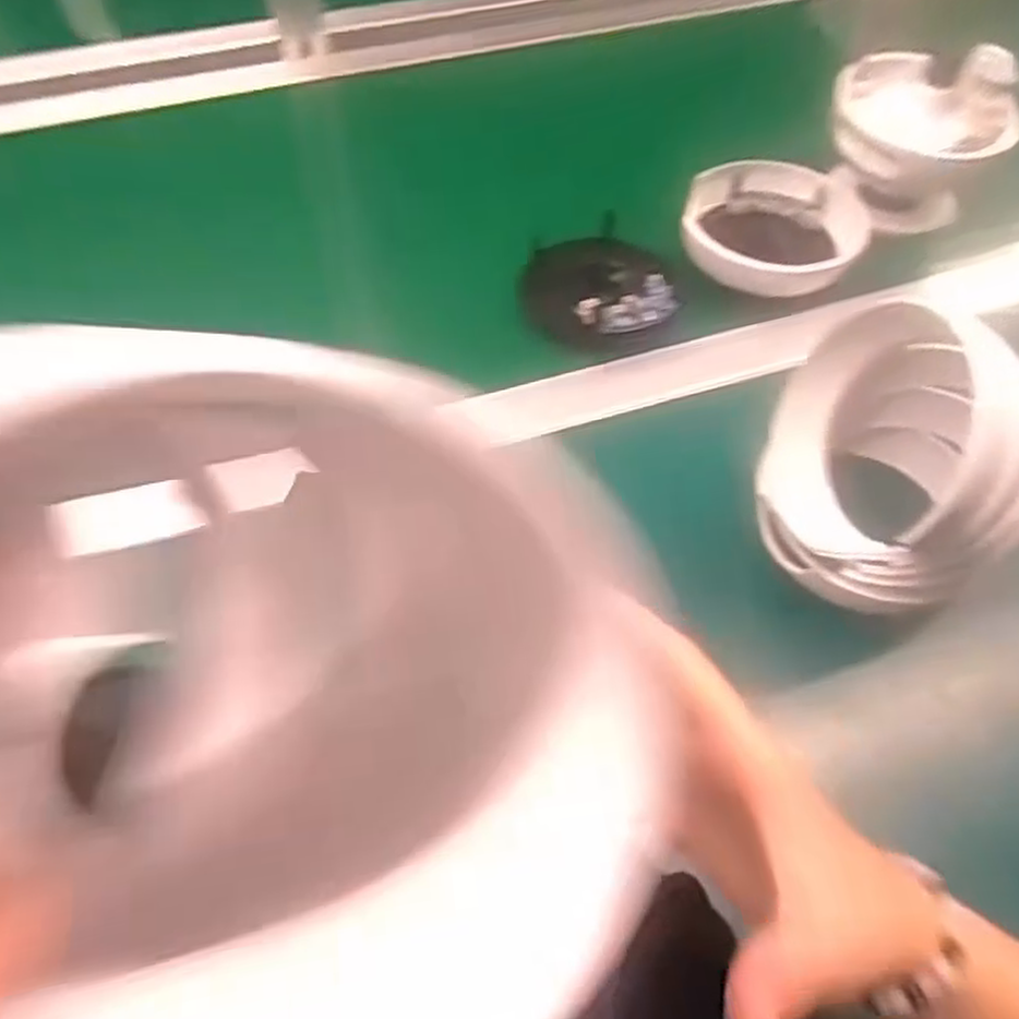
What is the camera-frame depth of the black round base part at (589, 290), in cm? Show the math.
Opposite edges: (532, 327), (662, 260)
Real size across the line of sight ≈ 9.4 cm
Apparent size = √((662 − 532)² + (327 − 260)²) = 146 px
Focal length ≈ 800 px
Distance = focal length × real size ÷ apparent size = 800 × 9.4 ÷ 146 = 51.5 cm
